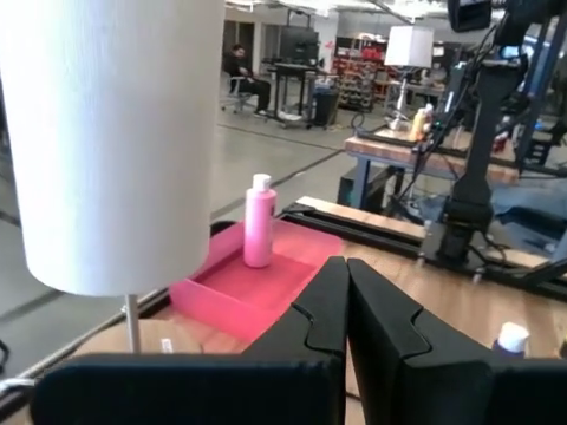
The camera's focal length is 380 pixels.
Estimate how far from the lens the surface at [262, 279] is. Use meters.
0.661 meters

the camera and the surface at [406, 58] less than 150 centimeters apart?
Nope

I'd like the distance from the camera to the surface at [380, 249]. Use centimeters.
80.4 centimeters

